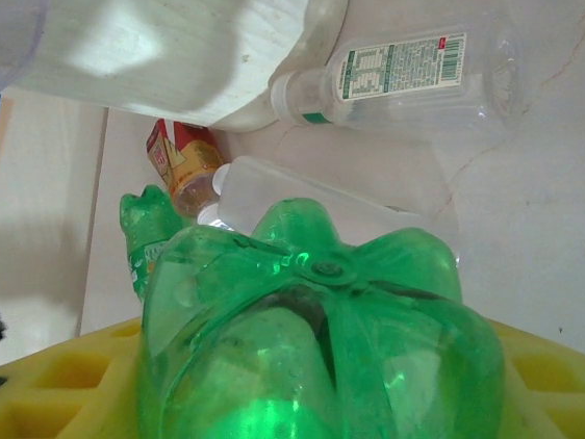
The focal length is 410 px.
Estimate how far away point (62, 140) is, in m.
0.65
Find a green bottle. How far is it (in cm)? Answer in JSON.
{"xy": [151, 221], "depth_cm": 40.1}
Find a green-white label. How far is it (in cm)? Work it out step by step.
Position in the image: (426, 63)
Edge pixels: (399, 43), (406, 91)
Span in the image = √((406 - 399)² + (91 - 43)²) = 49 px
Real span ≈ 2.7 cm
Distance from the camera = focal length · real span / span in the image = 410 · 2.7 / 49 = 22.6 cm
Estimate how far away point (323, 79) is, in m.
0.26
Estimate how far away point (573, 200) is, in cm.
20.6
